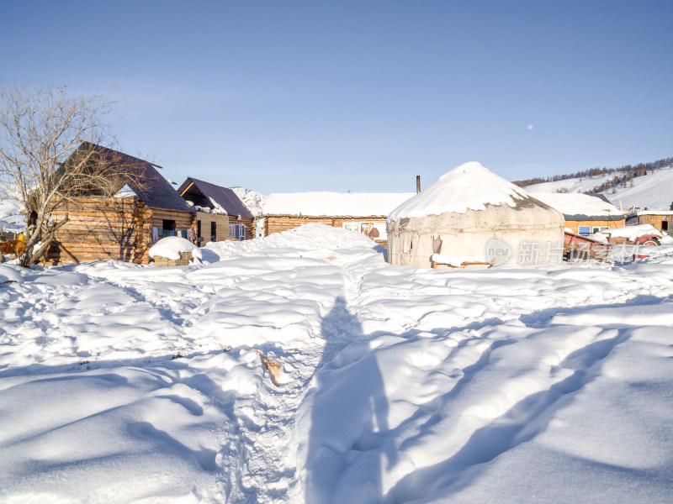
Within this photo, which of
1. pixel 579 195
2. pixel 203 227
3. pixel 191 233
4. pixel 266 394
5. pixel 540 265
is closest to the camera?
pixel 266 394

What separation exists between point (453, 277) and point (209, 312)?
607 cm

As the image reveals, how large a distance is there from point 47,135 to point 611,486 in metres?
12.7

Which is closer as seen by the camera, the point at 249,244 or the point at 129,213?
the point at 129,213

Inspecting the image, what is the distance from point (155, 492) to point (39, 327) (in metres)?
4.43

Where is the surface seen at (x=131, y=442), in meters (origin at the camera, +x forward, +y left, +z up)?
(2.26, 1.41, -1.31)

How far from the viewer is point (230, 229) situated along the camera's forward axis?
23609 mm

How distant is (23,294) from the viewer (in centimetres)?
613

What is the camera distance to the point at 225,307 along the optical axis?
6.31m

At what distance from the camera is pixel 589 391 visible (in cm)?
258

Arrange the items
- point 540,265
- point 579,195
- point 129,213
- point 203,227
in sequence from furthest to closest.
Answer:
point 579,195
point 203,227
point 129,213
point 540,265

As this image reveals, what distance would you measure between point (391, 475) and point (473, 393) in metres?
1.10

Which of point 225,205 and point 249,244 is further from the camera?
point 225,205

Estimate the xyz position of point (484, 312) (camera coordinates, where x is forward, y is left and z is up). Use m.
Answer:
(5.69, -2.55, -1.06)

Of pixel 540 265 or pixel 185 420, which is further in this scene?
pixel 540 265

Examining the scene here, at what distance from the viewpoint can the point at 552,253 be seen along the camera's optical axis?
11.3 meters

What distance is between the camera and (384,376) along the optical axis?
328cm

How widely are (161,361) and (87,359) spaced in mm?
903

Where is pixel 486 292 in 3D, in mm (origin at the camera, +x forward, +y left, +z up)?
(7145, -3262, -886)

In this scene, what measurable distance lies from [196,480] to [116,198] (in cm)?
1344

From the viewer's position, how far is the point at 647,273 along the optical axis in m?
8.45

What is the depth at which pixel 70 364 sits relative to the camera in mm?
3918

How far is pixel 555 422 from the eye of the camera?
2281 mm
